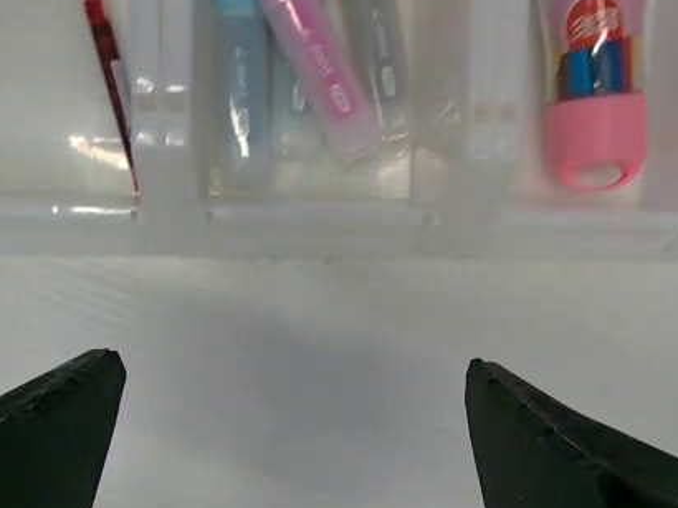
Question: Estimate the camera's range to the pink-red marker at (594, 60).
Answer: Estimated at 28.9 cm.

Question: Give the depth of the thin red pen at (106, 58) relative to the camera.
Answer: 28.9 cm from the camera.

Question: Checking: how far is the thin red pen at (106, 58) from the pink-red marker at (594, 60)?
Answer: Around 21.3 cm, point to point.

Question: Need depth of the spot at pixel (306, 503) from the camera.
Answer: About 32.2 cm from the camera.

